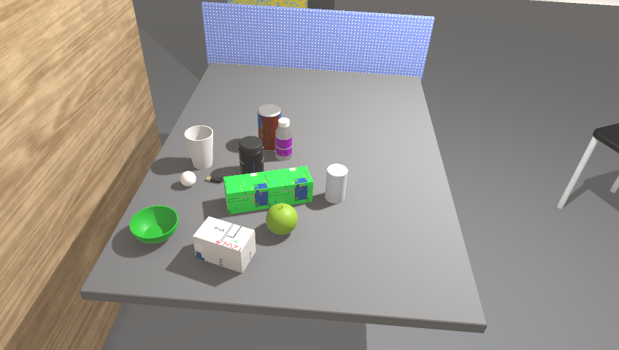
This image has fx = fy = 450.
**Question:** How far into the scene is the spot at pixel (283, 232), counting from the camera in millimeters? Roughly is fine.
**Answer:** 1012

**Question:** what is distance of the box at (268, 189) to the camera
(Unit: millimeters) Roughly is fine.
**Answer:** 1071

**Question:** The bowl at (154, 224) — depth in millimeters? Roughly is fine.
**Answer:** 1045

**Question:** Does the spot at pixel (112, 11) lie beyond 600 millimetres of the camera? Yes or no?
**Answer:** yes

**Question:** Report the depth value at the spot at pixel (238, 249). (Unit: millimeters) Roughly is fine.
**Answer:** 911

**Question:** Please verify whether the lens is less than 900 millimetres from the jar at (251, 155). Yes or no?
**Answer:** no

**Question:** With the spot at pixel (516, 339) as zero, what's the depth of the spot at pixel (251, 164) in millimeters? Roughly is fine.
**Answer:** -536

